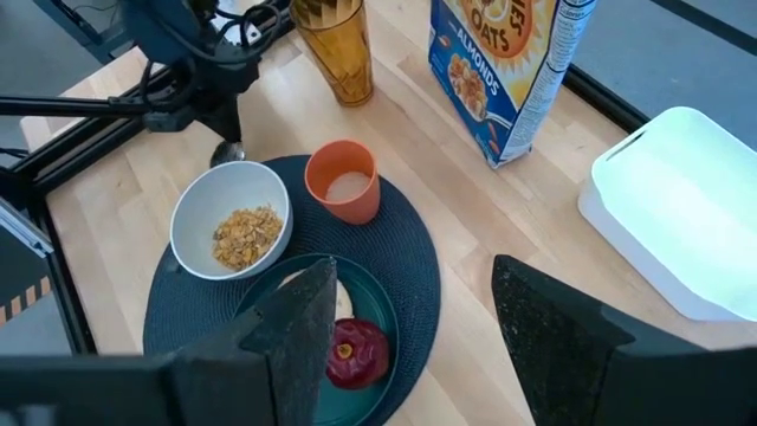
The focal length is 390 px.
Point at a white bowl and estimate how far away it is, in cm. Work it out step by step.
Location: (240, 185)
Edge pixels: (231, 162), (231, 278)
Span in pixels = 278 - 162 = 116 px
True span: about 15.0 cm
Distance = focal length * true span / span in pixels = 390 * 15.0 / 116 = 50.4 cm
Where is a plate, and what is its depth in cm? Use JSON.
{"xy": [345, 406], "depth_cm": 41.1}
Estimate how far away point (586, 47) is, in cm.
158.0
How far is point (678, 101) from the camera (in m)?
1.416
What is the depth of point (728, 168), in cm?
39.4
